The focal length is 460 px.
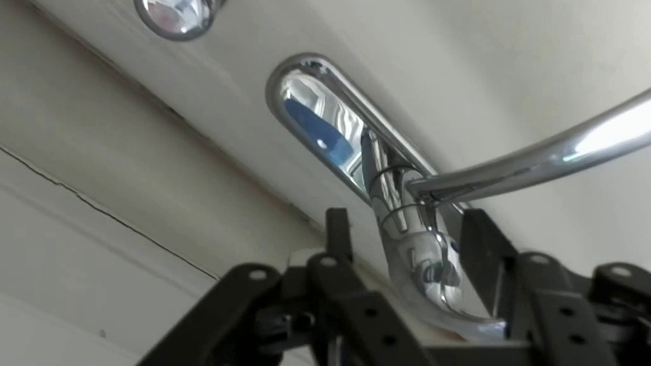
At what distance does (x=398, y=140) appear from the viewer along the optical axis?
1.119 ft

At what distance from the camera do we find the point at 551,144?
0.770ft

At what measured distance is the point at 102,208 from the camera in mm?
272

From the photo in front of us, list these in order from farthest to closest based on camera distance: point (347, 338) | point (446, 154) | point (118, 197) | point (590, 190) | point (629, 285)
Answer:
point (590, 190)
point (446, 154)
point (118, 197)
point (629, 285)
point (347, 338)

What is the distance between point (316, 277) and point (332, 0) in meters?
0.222

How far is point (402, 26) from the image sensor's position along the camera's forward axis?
1.028 ft

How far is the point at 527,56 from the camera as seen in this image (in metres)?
0.380

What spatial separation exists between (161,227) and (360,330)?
233mm

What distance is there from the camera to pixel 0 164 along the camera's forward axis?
9.51 inches

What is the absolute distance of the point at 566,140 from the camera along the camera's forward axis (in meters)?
0.228

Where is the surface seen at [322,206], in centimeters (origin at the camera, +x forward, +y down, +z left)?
(38.1, 2.0, 0.3)

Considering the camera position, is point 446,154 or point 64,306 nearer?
point 64,306

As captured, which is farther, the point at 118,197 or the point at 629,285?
the point at 118,197

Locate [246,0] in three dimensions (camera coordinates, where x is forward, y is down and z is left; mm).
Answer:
(285, -112, 49)

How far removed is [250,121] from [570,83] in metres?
0.277

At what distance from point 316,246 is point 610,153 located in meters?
0.236

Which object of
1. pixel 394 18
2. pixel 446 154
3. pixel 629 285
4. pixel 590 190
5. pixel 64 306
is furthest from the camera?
pixel 590 190

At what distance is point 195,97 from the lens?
1.045 feet

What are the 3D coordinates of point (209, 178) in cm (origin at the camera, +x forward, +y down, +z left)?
(33.3, -0.3, 8.4)

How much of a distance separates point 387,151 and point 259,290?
24.6cm

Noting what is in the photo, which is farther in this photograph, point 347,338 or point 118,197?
point 118,197

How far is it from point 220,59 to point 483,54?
200mm

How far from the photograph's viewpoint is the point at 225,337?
95mm
